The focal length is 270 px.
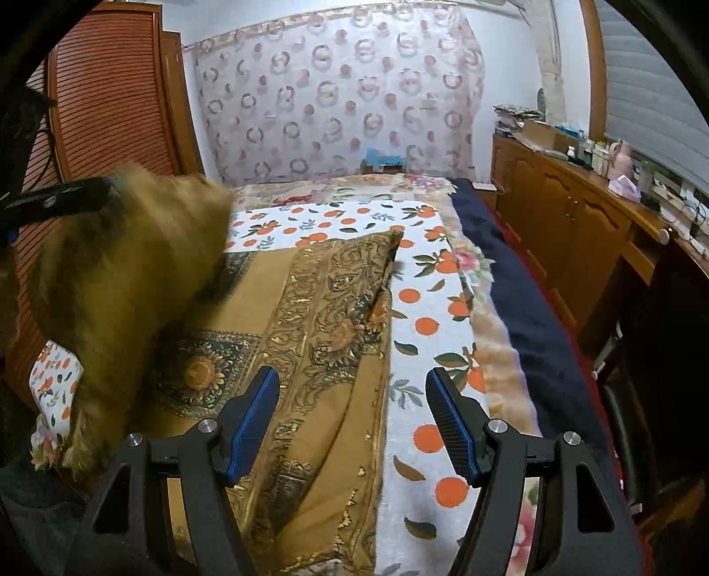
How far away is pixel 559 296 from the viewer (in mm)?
1149

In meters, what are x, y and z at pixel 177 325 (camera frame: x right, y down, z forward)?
(-0.204, 0.023, 0.276)

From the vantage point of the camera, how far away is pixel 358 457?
0.542ft

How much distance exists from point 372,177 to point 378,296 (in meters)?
1.35

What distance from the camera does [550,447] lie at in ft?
0.21

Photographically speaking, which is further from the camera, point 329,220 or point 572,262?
point 572,262

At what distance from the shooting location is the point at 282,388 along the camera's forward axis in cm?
21.2

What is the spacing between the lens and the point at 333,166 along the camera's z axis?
79.94 inches

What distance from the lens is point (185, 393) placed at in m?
0.21

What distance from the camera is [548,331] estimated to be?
0.56 metres

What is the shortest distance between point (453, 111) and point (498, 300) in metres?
1.77

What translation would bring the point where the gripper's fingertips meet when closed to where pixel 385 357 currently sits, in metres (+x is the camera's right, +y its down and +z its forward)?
(0.026, 0.006, 0.094)

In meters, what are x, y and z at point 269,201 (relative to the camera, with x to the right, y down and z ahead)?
(-0.421, -0.532, 1.296)

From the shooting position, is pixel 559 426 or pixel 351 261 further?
pixel 559 426

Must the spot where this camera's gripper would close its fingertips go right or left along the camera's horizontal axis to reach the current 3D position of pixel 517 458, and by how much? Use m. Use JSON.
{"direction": "right", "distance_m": 0.045}

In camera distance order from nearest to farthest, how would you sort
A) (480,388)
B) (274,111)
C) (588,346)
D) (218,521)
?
1. (218,521)
2. (480,388)
3. (588,346)
4. (274,111)

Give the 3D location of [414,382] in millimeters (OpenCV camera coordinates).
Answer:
(52, 63, 219)

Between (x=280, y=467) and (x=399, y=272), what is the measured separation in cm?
24.8

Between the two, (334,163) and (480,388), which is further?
(334,163)

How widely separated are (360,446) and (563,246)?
1443 mm

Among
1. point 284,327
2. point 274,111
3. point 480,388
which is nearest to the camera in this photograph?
point 480,388

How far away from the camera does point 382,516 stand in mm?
136

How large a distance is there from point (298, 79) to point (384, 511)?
2.37 m

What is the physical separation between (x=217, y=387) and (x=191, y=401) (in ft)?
0.10

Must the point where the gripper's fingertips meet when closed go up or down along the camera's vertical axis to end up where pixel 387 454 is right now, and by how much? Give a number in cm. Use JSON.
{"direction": "down", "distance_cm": 6.6}

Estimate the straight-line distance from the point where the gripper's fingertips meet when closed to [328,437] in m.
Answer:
0.07

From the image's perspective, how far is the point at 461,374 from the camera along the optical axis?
0.22 m
